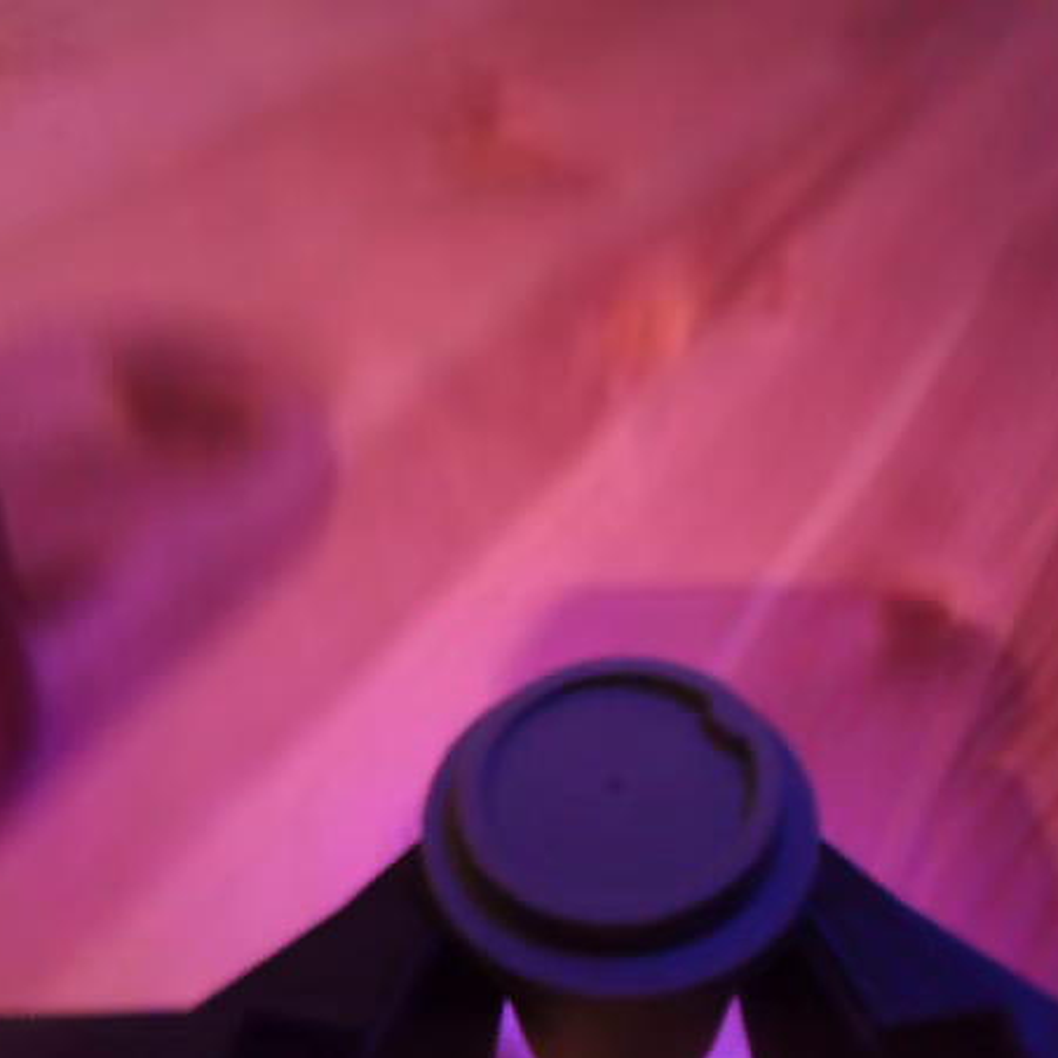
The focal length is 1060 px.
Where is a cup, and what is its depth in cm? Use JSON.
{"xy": [622, 822], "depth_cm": 8.8}
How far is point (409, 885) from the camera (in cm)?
9.8
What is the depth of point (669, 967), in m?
0.080
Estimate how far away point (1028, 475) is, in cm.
24.7
